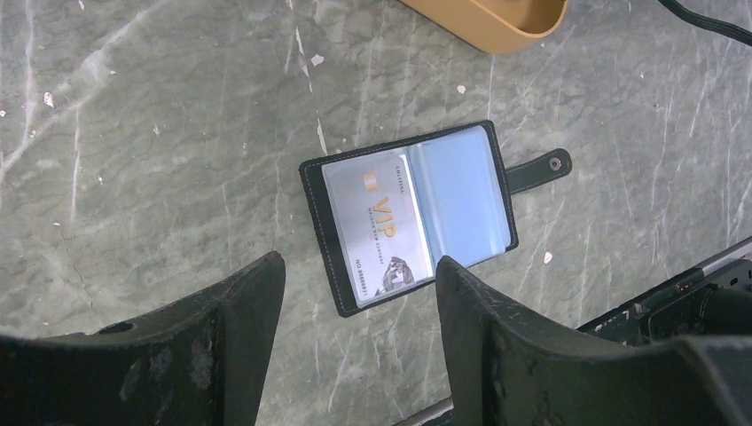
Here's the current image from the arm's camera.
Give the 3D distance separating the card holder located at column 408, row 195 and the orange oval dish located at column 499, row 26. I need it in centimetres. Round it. 13 centimetres
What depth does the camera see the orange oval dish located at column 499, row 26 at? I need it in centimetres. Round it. 26 centimetres
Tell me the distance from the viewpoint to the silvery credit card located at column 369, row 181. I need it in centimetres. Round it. 25 centimetres
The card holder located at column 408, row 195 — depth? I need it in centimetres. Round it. 26 centimetres
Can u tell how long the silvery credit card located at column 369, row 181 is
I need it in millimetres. 93 millimetres
